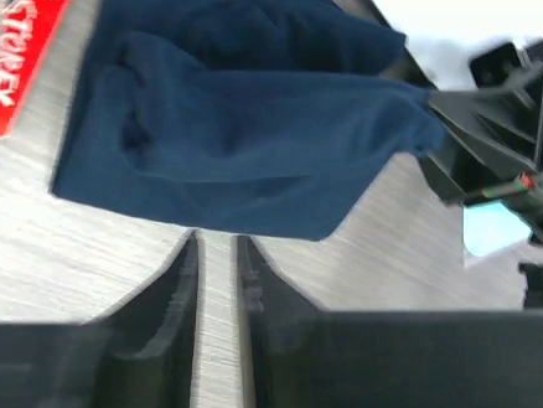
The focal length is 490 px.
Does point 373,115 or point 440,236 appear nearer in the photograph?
point 373,115

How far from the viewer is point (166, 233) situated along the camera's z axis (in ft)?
1.32

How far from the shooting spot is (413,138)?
320 mm

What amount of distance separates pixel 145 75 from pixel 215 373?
0.32 metres

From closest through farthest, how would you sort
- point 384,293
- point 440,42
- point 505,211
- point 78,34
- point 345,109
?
point 345,109 → point 78,34 → point 440,42 → point 384,293 → point 505,211

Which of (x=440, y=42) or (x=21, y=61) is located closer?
(x=21, y=61)

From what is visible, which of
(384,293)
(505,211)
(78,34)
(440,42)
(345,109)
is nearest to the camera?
(345,109)

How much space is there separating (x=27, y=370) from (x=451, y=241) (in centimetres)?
59.6

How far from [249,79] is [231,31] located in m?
0.09

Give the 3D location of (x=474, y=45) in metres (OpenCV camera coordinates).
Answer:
(0.178, -0.140, 0.436)

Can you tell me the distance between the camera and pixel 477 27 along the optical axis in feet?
1.39

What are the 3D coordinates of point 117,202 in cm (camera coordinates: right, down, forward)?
(-11.5, -0.1, 35.4)

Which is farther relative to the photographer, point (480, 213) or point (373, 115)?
point (480, 213)

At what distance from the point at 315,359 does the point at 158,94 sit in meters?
0.23

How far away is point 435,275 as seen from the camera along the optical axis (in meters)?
0.59

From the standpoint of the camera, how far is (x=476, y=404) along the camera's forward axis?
0.105 ft

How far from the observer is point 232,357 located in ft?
1.56

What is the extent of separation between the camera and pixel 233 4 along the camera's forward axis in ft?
1.18

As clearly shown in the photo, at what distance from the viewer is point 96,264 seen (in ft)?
1.25

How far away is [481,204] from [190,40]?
0.24 m

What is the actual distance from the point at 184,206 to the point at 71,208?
0.09 meters

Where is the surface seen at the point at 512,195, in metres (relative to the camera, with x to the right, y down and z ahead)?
(0.167, -0.007, 0.351)

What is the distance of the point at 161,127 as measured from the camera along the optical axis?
0.24 metres
